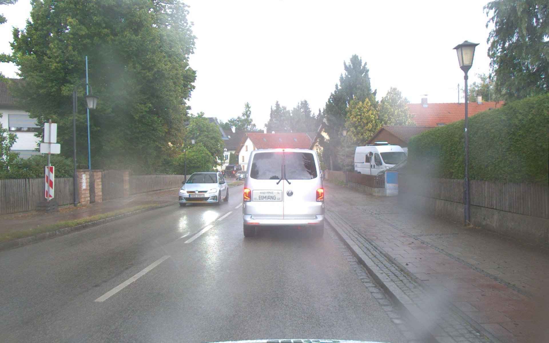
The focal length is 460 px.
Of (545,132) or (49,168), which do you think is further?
(49,168)

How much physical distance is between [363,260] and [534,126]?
3.88 meters

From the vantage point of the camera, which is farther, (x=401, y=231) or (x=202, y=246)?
(x=401, y=231)

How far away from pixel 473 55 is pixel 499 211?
139 inches

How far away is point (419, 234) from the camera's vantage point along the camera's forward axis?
9973 millimetres

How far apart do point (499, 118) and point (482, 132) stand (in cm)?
80

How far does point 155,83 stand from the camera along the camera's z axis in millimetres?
24842

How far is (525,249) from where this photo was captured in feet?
25.8

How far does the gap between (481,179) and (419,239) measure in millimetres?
2621

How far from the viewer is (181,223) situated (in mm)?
13556

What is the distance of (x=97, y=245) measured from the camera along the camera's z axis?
30.8ft

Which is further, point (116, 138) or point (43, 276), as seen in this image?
point (116, 138)

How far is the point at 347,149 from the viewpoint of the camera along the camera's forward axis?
36408 millimetres

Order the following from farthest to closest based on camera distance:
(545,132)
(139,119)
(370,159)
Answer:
(370,159) → (139,119) → (545,132)

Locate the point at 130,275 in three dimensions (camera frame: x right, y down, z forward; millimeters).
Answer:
(-2191, 1499, 6795)

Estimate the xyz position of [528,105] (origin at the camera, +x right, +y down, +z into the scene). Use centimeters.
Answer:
(462, -112, 854)

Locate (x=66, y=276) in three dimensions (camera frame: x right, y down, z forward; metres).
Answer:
(-3.07, 1.49, 6.67)

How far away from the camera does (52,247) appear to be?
9.20 meters

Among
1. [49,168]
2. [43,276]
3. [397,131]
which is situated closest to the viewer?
[43,276]

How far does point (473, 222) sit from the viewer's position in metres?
10.8

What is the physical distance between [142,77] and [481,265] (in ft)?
68.7

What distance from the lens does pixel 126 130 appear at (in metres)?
24.9

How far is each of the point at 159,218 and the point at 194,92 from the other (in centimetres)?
2510
